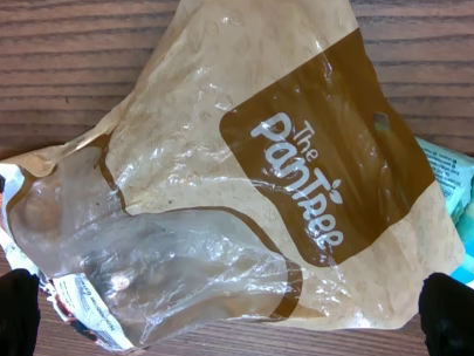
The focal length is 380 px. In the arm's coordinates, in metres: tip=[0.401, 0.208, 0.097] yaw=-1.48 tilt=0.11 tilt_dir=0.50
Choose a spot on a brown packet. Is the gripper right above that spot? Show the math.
Brown packet: at (240, 204)
Spot straight below the gripper: (244, 206)
Offset right in the picture: about -0.001 m
Offset up in the picture: about 0.000 m
Picture right, in the arm's axes = (cos(yaw), sin(yaw)) = (cos(-1.48), sin(-1.48)) = (0.091, -0.996)
Picture up, in the arm's axes = (-sin(yaw), cos(yaw)) = (0.996, 0.091)
Move = offset right * picture right + offset up * picture up = -0.001 * (0.091, -0.996) + 0.000 * (0.996, 0.091) = (0.000, 0.001) m
Target = tip + move = (0.401, 0.208) + (0.000, 0.001) = (0.401, 0.209) m
Distance to move = sqrt(0.000^2 + 0.001^2) = 0.001 m
Lined up (within 0.02 m)? 0.001 < 0.02, so yes
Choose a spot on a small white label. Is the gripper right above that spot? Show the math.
Small white label: at (80, 298)
Spot straight below the gripper: (244, 206)
Offset right in the picture: about -0.081 m
Offset up in the picture: about -0.066 m
Picture right, in the arm's axes = (cos(yaw), sin(yaw)) = (cos(-1.48), sin(-1.48)) = (0.091, -0.996)
Picture up, in the arm's axes = (-sin(yaw), cos(yaw)) = (0.996, 0.091)
Move = offset right * picture right + offset up * picture up = -0.081 * (0.091, -0.996) + (-0.066) * (0.996, 0.091) = (-0.073, 0.075) m
Target = tip + move = (0.401, 0.208) + (-0.073, 0.075) = (0.328, 0.283) m
Distance to move = sqrt((-0.073)^2 + 0.075^2) = 0.105 m
Lined up (within 0.02 m)? 0.105 >= 0.02, so no
